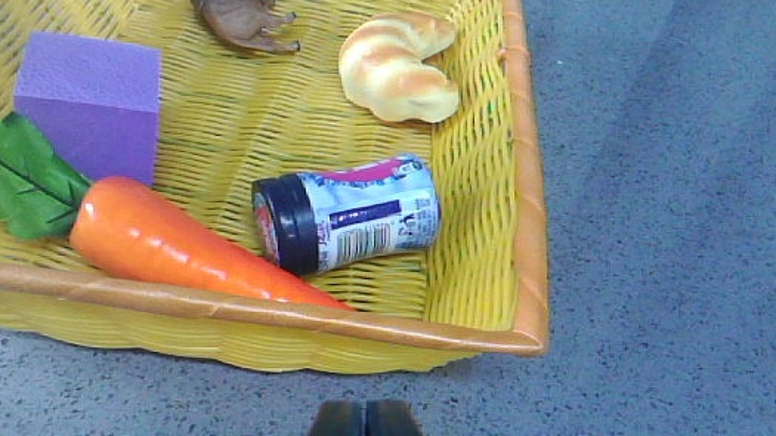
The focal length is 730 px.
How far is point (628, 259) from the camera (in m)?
0.404
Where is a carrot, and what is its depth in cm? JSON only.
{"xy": [127, 231], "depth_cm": 30.8}
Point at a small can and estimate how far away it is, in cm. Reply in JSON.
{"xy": [322, 220], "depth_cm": 32.1}
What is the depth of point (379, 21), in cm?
45.9
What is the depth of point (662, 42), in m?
0.582
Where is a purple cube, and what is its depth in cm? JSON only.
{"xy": [89, 90], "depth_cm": 32.9}
